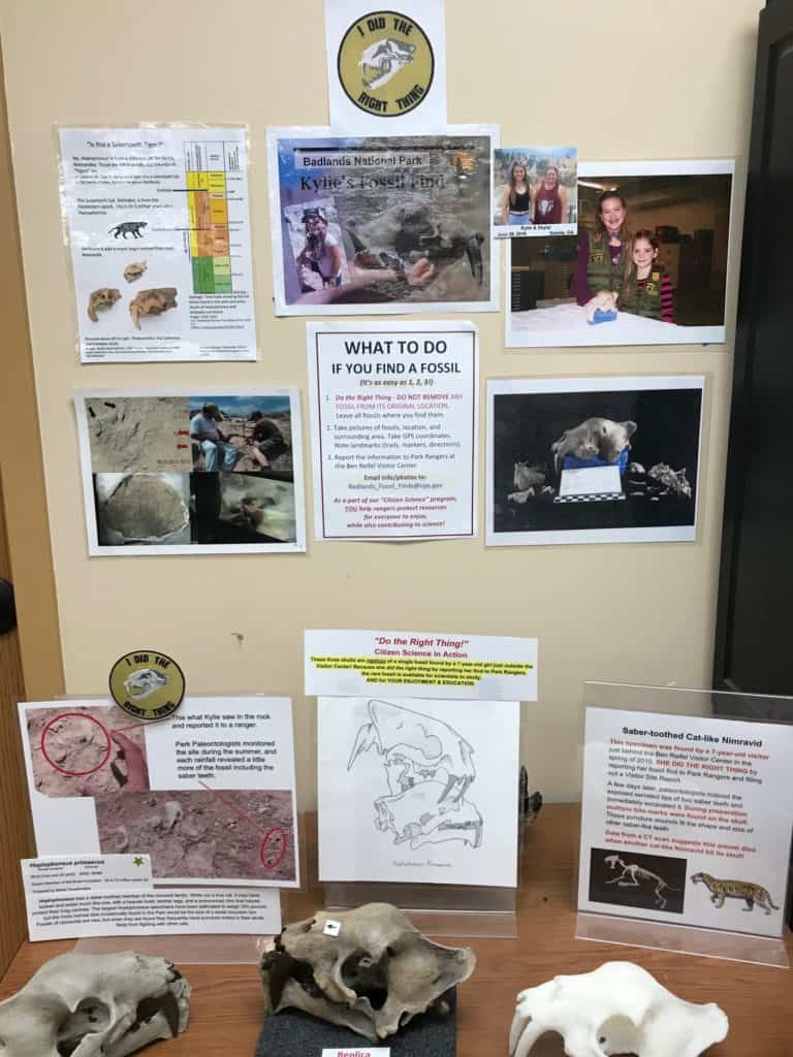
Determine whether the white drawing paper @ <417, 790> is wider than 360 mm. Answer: Nope.
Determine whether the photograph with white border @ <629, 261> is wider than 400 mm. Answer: Nope.
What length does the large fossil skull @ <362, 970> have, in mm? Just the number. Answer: 210
